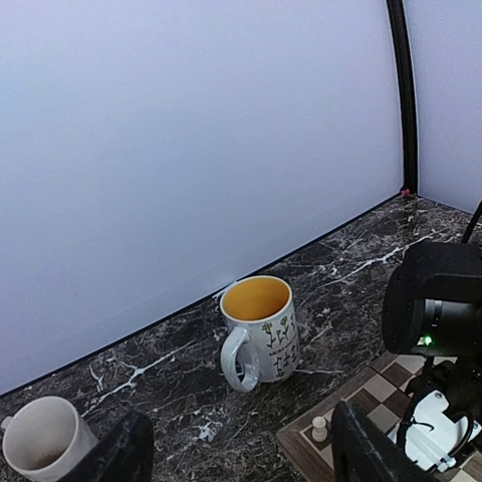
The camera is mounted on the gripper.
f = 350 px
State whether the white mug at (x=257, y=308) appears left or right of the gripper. Right.
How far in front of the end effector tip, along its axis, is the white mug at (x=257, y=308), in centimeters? 31.0 centimeters.
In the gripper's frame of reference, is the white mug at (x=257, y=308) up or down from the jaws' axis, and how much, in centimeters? 17.4 centimeters down.
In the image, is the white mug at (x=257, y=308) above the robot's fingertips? Yes.
